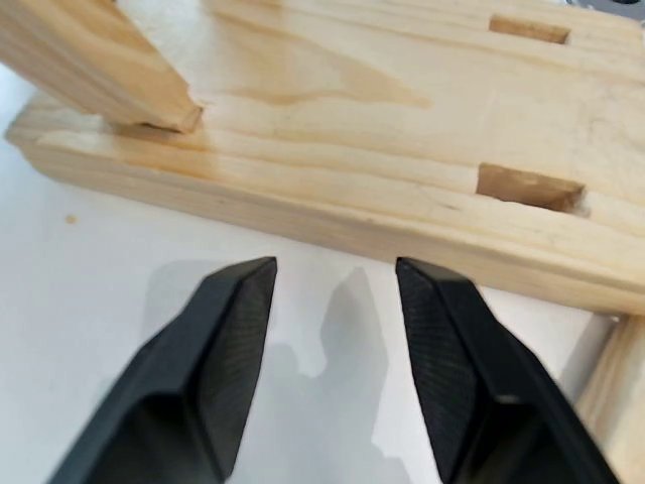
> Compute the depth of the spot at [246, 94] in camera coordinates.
approx. 4.7 in
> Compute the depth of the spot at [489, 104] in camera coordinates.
approx. 4.6 in
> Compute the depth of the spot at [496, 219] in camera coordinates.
approx. 3.9 in
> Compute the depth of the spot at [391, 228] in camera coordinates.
approx. 3.9 in
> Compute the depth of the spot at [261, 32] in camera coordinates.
approx. 5.1 in
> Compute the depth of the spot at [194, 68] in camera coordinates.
approx. 4.9 in
